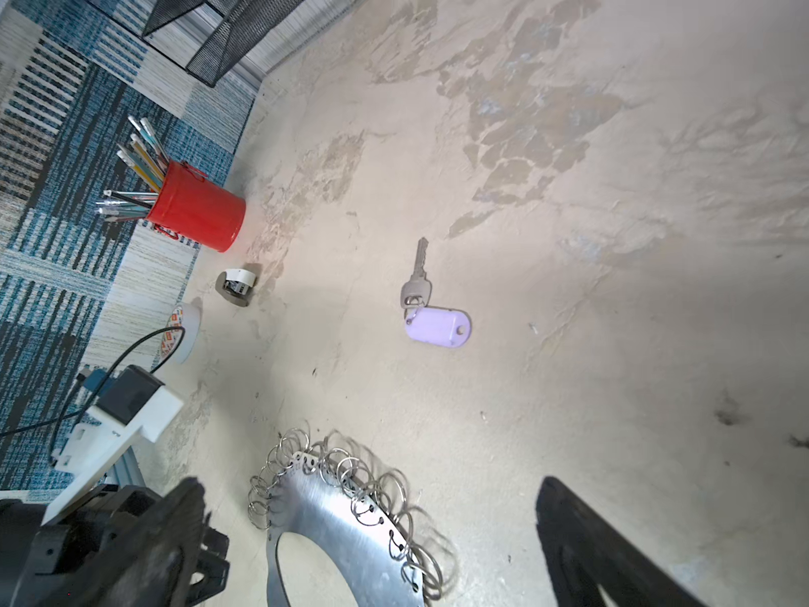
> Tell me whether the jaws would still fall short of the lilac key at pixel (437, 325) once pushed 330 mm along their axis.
no
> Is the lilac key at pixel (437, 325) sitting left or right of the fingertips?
right
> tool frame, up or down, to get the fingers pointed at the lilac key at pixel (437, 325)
down
